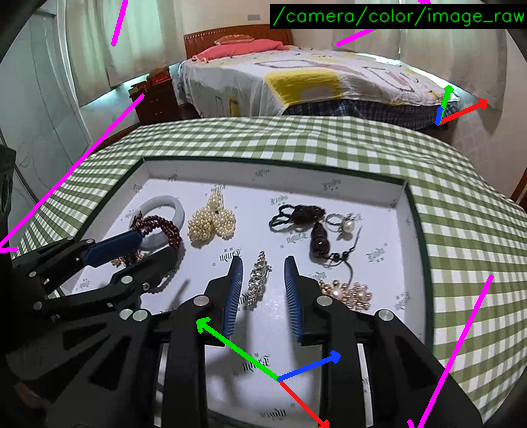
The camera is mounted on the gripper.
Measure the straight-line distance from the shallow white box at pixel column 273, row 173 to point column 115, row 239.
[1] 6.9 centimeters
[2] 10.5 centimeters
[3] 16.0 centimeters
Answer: [3] 16.0 centimeters
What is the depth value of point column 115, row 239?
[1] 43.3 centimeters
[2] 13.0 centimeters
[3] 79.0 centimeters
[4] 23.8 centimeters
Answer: [2] 13.0 centimeters
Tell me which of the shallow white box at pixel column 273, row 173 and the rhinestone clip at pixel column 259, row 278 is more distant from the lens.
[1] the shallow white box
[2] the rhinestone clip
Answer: [1] the shallow white box
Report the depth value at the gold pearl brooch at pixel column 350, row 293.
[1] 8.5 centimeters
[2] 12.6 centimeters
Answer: [2] 12.6 centimeters
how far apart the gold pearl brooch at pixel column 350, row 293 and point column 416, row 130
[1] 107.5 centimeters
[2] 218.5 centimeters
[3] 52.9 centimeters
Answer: [1] 107.5 centimeters
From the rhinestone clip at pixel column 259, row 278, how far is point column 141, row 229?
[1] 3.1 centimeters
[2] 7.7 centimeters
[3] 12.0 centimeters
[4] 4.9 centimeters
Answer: [3] 12.0 centimeters
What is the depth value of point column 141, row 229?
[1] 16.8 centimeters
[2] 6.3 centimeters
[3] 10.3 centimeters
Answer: [1] 16.8 centimeters
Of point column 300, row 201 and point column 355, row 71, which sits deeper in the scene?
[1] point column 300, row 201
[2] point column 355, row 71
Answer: [2] point column 355, row 71
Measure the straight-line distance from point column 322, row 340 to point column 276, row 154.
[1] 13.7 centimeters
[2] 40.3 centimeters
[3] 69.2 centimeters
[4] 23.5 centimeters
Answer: [4] 23.5 centimeters
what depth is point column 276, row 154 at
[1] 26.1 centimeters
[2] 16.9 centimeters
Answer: [1] 26.1 centimeters
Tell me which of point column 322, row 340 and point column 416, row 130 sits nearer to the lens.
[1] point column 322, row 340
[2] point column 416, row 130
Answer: [1] point column 322, row 340
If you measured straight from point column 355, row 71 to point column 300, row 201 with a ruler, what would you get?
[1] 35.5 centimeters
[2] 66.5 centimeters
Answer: [2] 66.5 centimeters
